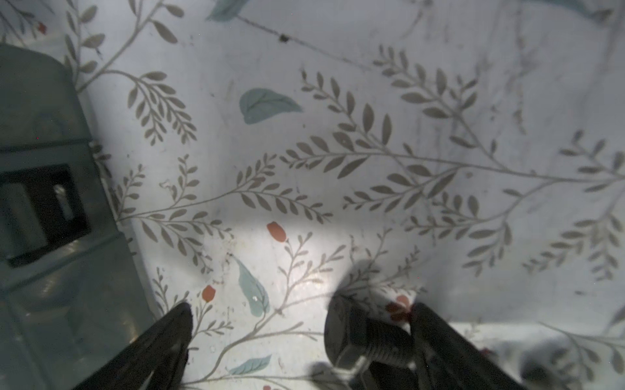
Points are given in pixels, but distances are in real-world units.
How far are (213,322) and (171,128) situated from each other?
9.3 cm

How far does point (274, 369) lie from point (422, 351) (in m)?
0.076

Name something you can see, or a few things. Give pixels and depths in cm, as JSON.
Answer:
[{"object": "stubby black metal screw", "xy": [358, 337], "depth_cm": 8.3}]

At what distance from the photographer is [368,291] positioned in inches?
3.78

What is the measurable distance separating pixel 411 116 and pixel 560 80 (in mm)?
42

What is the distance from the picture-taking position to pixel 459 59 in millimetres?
69

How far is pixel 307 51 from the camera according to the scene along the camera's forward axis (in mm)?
75

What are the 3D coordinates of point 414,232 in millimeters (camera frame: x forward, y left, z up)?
(86, -44, -16)

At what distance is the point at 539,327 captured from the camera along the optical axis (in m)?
0.088

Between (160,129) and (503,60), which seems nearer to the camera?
(503,60)

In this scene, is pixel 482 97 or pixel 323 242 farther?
pixel 323 242

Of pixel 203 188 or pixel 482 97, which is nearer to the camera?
pixel 482 97

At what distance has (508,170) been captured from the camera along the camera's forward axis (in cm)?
7.5

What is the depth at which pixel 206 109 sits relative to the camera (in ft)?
0.280

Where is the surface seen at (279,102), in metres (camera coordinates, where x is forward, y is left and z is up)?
(0.080, 0.008, 0.030)

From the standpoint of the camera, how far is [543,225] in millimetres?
78

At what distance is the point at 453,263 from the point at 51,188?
14.9 cm

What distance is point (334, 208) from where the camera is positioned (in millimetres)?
88
